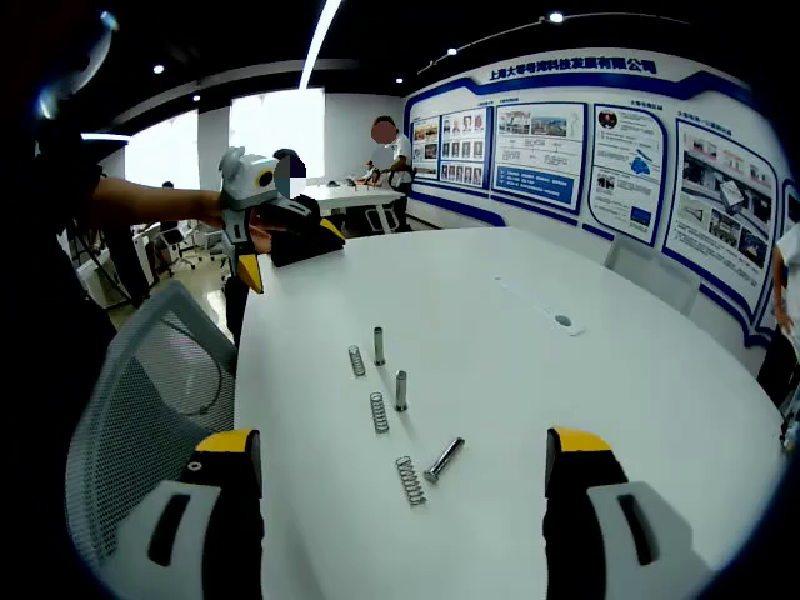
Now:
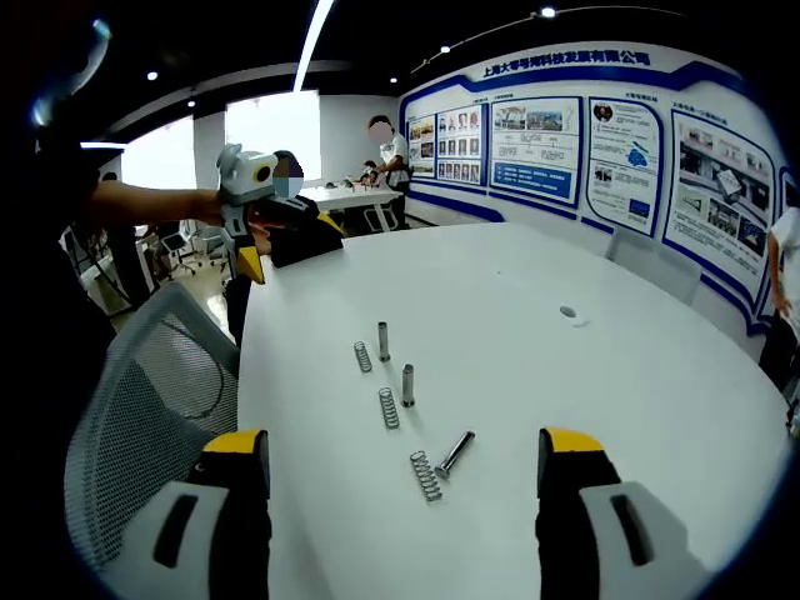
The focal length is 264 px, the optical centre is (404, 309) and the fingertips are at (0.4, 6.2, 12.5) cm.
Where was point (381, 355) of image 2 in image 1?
[376, 360]
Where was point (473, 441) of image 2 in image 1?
[463, 448]
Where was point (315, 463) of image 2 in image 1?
[307, 464]
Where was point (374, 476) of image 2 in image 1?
[363, 479]
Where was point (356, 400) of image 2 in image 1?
[349, 403]
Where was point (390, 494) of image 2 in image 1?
[378, 496]
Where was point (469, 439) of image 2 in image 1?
[459, 445]
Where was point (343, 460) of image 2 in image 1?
[334, 462]
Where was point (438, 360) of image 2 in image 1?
[431, 366]
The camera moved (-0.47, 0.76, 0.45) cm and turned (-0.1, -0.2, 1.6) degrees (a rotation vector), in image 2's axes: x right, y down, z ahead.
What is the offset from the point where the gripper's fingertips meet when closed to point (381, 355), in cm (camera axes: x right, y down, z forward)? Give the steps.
Match in image 1: (376, 360)
Lens distortion: small
With the camera's turn undone = (376, 360) rotated by (0.1, 0.2, -1.6) degrees = (378, 360)
Disparity in y = 360 - 355 = 5 px, too small to triangulate
Depth by eye ≈ 36.6 cm
Right of the camera = (x - centre x) × depth / focal length = (381 - 404) × 36.6 / 264 = -3.2 cm
Down from the camera = (y - centre y) × depth / focal length = (355 - 309) × 36.6 / 264 = 6.4 cm
Offset = (right, down, depth) - fingertips = (-3.2, 6.4, 36.6) - (0.4, 6.2, 12.5) = (-3.6, 0.2, 24.1) cm
Between the fingers? no
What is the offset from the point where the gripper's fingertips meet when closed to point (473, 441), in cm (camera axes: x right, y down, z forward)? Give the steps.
Match in image 1: (463, 448)
Lens distortion: too large to triangulate
Depth by eye ≈ 25.0 cm
Right of the camera ≈ 7.4 cm
Down from the camera ≈ 14.1 cm
Offset = (right, down, depth) - fingertips = (7.4, 14.1, 25.0) - (0.4, 6.2, 12.5) = (7.0, 7.9, 12.5) cm
Between the fingers? no
